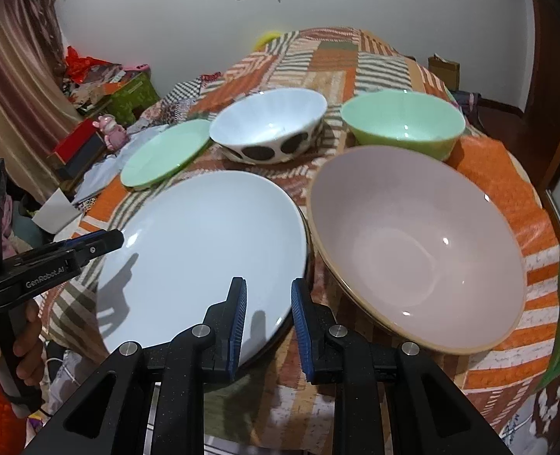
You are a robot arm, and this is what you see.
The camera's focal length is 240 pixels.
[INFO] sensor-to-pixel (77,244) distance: 13.8 centimetres
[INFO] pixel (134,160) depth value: 37.8 centimetres
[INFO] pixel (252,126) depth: 31.0 centimetres
